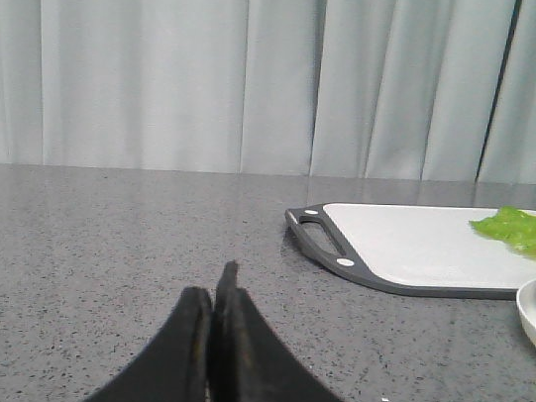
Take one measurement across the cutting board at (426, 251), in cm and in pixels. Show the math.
Physical size ≈ 21.4 cm
Edge pixels: (301, 247), (517, 254)
Size in the image = √((517 - 301)² + (254 - 247)²) = 216 px
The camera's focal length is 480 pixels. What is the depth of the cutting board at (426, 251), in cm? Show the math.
Distance = focal length · physical size / size in the image = 480 · 21.4 / 216 = 47.6 cm
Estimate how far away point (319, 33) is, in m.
0.740
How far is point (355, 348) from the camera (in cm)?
31.5
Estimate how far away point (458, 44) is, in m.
0.752
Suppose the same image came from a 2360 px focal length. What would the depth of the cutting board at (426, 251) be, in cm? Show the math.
Distance = focal length · physical size / size in the image = 2360 · 21.4 / 216 = 233.8 cm
